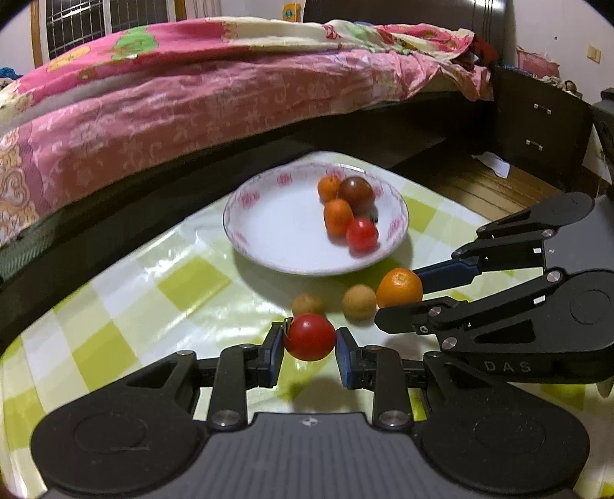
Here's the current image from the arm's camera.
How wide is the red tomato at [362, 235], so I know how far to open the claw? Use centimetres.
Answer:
2.9 centimetres
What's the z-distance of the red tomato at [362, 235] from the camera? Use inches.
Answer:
9.7 inches
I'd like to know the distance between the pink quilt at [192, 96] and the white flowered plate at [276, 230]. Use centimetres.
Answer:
18.9 centimetres
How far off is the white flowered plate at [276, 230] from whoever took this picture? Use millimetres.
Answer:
289 millimetres
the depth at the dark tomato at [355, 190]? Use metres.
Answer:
0.281 metres
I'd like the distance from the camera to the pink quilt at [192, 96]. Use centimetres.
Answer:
26.5 centimetres
